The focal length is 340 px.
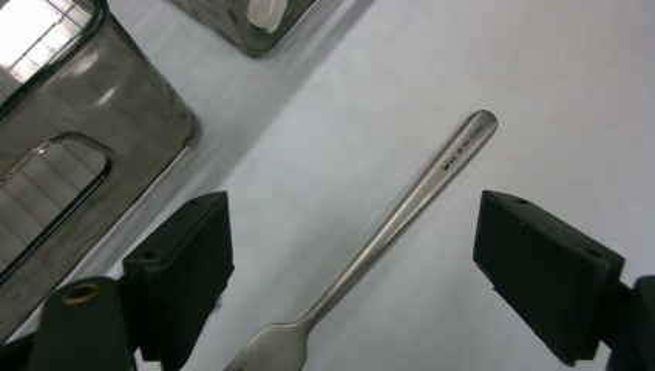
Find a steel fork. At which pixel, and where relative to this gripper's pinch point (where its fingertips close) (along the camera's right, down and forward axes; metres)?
[386, 232], offset (0.016, 0.013, 0.033)

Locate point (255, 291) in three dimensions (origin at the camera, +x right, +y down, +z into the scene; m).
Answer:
(-0.031, 0.045, 0.143)

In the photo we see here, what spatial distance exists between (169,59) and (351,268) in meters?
0.136

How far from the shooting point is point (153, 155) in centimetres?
13.8

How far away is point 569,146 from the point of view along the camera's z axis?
0.513 ft

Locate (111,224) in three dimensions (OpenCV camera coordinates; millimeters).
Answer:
(-94, 17, 145)

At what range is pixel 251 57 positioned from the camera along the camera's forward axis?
16.8cm

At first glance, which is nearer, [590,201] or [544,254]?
[544,254]

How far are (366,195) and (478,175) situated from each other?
5.2 centimetres

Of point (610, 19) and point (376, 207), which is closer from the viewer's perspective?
point (376, 207)

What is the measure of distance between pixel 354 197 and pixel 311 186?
0.066 feet

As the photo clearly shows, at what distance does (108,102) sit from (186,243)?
0.062 metres

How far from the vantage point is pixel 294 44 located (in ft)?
0.557

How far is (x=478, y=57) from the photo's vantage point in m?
0.167

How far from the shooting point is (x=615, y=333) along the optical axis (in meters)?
0.063

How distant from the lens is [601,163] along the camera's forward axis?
15.4cm

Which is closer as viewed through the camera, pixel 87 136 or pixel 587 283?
pixel 587 283

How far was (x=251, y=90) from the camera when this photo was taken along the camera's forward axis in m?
0.164
